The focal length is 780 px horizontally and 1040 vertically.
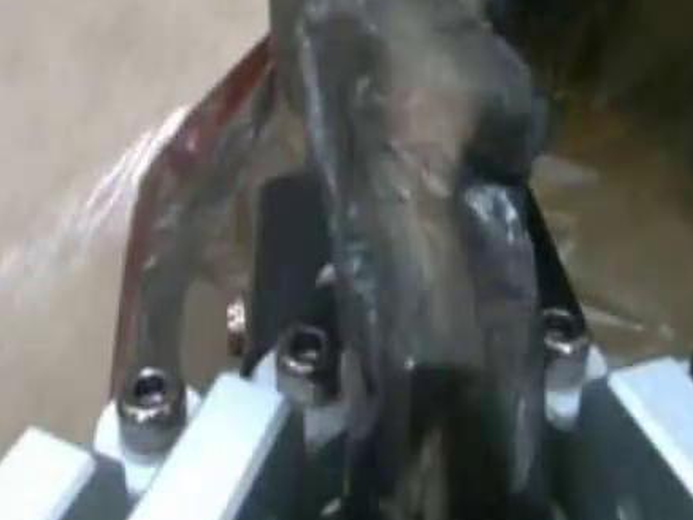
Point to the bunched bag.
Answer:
(421, 54)

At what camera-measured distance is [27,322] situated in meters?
0.415

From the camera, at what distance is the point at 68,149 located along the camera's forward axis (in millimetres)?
468

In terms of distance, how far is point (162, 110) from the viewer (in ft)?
1.638

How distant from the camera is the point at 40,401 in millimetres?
399

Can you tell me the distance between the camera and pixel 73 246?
442 millimetres

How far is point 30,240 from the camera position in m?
0.437
